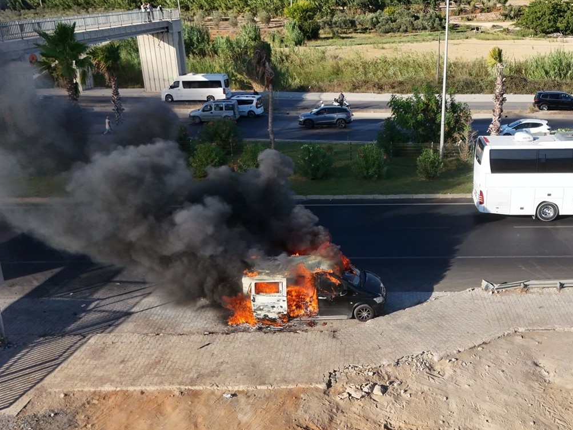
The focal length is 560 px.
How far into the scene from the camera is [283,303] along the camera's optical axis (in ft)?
39.5

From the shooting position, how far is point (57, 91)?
2358cm

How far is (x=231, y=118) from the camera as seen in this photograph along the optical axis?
3398cm

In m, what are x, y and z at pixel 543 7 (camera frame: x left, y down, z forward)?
(-26.27, -21.26, 56.39)

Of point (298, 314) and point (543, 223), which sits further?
point (543, 223)

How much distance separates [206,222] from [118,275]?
4.19 metres

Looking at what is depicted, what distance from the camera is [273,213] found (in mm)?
14126

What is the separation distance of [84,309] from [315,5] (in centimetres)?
5619

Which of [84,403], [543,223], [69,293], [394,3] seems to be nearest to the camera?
[84,403]

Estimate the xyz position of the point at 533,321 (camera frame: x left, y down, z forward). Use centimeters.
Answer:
(-536, 232, 1197)

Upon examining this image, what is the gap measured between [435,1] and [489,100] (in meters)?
37.0

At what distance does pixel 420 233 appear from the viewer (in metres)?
17.3

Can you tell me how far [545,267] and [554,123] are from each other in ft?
68.3

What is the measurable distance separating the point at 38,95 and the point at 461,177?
1635 cm

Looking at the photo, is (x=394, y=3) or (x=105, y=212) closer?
(x=105, y=212)

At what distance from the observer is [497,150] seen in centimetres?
1764

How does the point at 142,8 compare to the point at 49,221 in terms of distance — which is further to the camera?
the point at 142,8

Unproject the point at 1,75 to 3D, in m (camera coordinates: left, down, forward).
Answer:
(9.07, -4.45, 17.87)

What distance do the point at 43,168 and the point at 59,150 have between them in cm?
80

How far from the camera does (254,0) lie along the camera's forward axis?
68.3m

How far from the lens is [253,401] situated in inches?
390

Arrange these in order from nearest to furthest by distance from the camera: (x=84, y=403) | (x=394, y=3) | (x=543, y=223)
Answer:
(x=84, y=403)
(x=543, y=223)
(x=394, y=3)

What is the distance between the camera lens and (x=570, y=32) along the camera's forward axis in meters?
55.4
